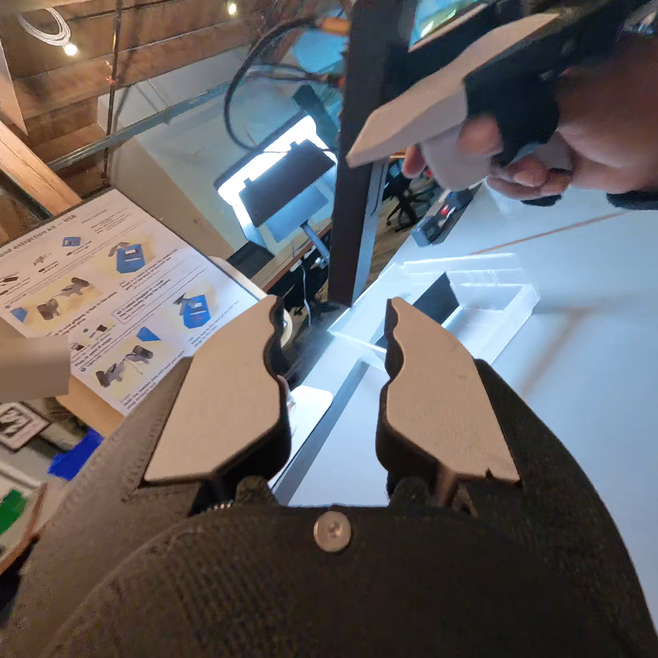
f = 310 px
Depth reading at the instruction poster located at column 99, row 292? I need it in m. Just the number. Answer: 0.527
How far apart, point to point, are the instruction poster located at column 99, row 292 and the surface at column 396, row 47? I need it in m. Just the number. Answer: 0.577
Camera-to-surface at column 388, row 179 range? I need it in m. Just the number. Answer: 3.379
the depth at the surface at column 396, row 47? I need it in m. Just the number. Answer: 0.131
